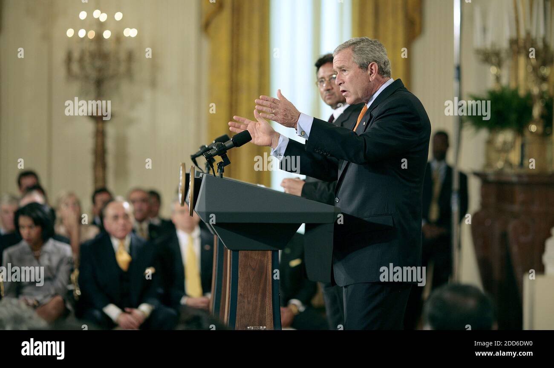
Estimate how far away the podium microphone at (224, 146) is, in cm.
403.5
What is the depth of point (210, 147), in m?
4.236
